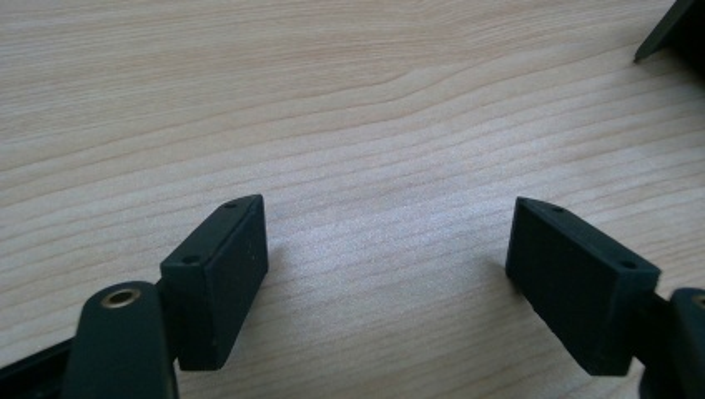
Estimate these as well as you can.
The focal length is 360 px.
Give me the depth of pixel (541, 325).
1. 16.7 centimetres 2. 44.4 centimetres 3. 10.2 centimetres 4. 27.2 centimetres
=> 3
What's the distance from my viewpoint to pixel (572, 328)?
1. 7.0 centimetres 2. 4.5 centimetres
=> 1
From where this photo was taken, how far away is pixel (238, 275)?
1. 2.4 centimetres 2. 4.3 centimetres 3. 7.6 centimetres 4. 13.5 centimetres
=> 3
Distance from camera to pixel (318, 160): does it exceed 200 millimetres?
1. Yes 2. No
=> 2
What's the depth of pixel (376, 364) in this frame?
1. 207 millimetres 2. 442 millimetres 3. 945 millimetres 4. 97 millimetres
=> 4
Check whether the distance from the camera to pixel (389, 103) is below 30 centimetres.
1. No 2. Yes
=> 2
